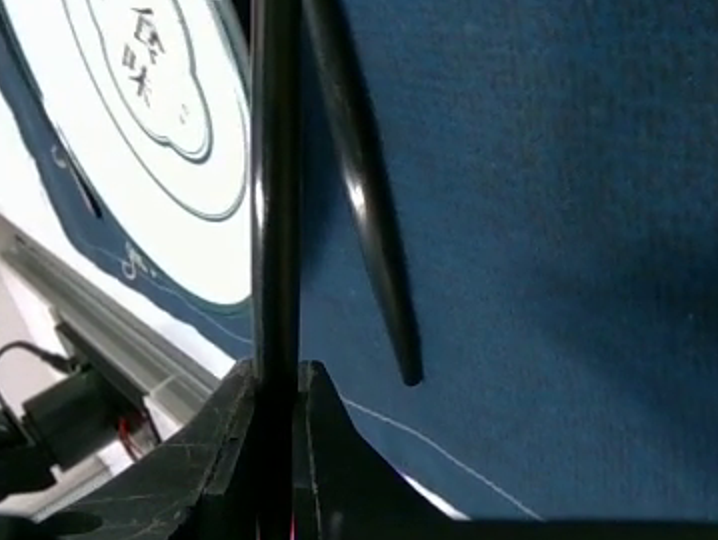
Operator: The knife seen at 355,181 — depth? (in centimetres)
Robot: 18.1 centimetres.
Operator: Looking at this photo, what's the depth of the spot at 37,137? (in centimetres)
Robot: 42.0 centimetres.
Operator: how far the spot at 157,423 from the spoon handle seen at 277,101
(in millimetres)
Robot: 428 millimetres.
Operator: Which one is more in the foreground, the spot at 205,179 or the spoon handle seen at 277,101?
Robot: The spoon handle seen at 277,101.
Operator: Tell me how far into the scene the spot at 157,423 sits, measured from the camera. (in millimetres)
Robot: 504 millimetres.
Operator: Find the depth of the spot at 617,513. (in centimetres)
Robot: 17.1 centimetres.
